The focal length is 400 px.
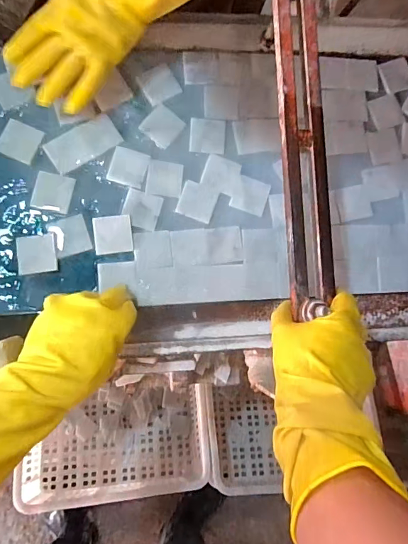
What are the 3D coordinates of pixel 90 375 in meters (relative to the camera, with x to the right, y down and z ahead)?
(-0.117, 0.106, 0.414)

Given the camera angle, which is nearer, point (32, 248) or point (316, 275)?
point (316, 275)

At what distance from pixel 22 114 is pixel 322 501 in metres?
0.551

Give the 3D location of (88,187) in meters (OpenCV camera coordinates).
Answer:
(-0.156, -0.114, 0.536)

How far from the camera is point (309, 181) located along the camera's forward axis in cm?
45.0

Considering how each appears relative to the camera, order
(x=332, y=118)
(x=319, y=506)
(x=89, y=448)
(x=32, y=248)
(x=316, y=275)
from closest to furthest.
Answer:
(x=319, y=506) → (x=316, y=275) → (x=32, y=248) → (x=332, y=118) → (x=89, y=448)

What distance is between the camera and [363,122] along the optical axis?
58.1 cm

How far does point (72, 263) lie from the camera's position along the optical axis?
1.742ft

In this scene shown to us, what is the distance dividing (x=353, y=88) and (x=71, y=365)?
0.533 meters

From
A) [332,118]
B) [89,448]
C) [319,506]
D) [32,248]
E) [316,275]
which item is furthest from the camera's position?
[89,448]

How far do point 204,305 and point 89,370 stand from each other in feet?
0.616

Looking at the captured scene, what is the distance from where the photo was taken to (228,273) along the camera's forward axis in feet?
1.813

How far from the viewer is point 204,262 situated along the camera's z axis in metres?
0.547

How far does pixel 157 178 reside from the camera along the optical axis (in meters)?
0.548

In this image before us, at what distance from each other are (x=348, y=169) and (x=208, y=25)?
0.952 feet

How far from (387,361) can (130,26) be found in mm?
1086

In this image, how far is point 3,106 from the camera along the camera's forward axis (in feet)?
1.728

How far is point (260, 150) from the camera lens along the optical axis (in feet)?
1.845

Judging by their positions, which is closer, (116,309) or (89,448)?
(116,309)

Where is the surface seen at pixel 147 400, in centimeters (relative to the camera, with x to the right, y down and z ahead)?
(-15.5, 35.0, 110.0)

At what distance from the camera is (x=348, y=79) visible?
1.927 feet

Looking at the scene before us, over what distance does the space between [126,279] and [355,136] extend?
38.8 centimetres
